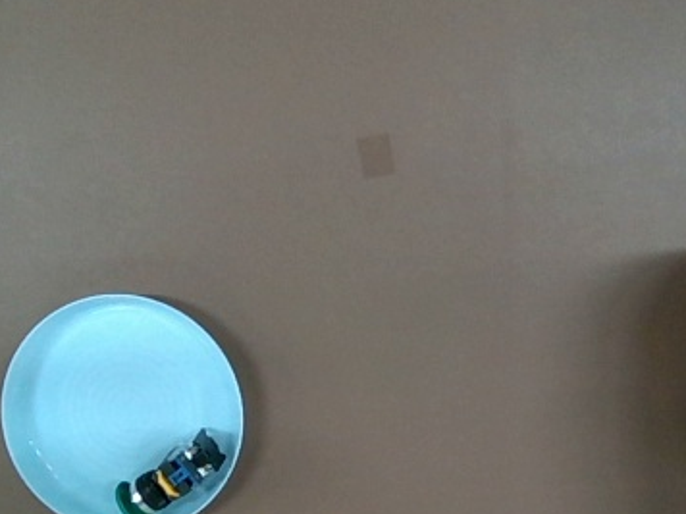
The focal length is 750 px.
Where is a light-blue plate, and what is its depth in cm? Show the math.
Pixel: (116, 380)
Endpoints: (2, 414), (241, 414)
Apparent span = 241 - 2 = 239 px
Real span ≈ 18.5 cm
Distance from the camera = focal length × real span / apparent span = 750 × 18.5 / 239 = 58.1 cm
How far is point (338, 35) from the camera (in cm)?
54.1
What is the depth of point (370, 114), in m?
0.545
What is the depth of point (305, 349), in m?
0.564
